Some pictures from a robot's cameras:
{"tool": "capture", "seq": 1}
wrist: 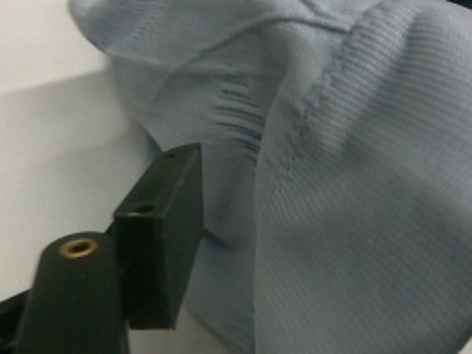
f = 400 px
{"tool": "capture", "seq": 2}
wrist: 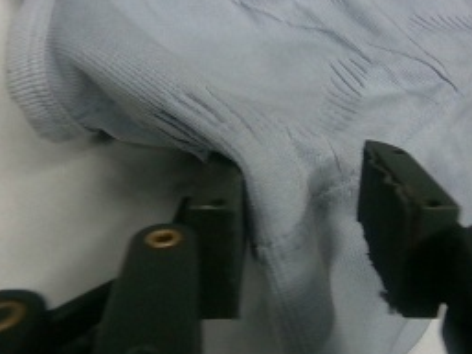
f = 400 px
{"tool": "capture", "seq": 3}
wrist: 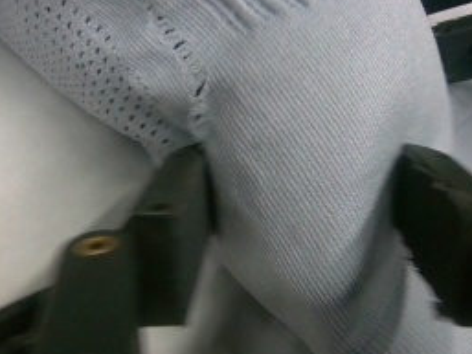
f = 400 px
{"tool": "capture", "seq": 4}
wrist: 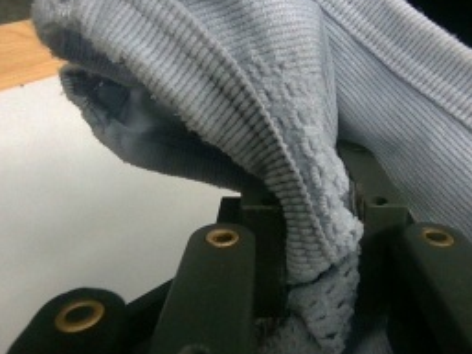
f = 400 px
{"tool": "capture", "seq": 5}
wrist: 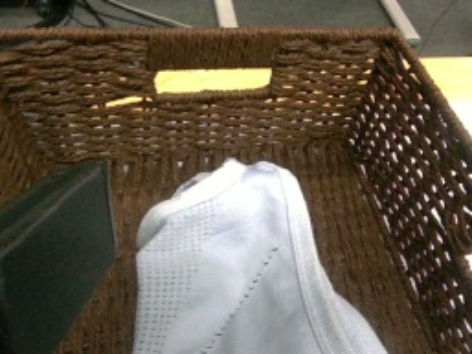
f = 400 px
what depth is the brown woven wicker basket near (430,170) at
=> Depth: 9.6 inches.
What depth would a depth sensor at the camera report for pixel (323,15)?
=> The camera is 62.6 inches from pixel (323,15).
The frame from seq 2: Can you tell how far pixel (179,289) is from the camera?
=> 2.4 inches.
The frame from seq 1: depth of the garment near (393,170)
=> Approximately 3.2 inches.
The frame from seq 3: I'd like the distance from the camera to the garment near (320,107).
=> The camera is 3.5 inches from the garment near (320,107).
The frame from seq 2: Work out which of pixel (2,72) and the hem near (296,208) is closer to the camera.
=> The hem near (296,208), it seems.
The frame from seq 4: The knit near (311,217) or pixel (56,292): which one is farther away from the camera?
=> Pixel (56,292) lies farther out.
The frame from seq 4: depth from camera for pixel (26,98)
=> 12.5 inches, roughly.
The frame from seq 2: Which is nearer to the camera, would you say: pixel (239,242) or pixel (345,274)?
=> Pixel (239,242) is nearer the lens.
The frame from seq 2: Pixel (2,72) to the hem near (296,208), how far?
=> I'd say 5.3 inches.
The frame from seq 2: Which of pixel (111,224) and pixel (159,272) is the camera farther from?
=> I'd go with pixel (111,224).
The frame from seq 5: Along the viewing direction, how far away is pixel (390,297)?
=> Somewhere near 10.8 inches.
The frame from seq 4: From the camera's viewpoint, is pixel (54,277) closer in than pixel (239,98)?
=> no
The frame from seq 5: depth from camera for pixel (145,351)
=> I'd say 7.9 inches.
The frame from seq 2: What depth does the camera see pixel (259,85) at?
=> Somewhere near 6.6 inches.
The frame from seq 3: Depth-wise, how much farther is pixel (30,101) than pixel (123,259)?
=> The gap is 3.0 inches.
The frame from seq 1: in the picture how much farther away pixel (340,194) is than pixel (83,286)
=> 1.0 inches.
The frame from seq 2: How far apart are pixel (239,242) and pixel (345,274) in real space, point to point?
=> About 2.5 inches.
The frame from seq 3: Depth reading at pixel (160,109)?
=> Estimated at 4.1 inches.
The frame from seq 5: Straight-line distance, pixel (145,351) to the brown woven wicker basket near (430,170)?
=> 7.6 inches
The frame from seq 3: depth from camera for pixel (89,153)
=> Maybe 5.5 inches.
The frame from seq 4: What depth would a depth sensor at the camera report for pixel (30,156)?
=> The depth is 11.5 inches.
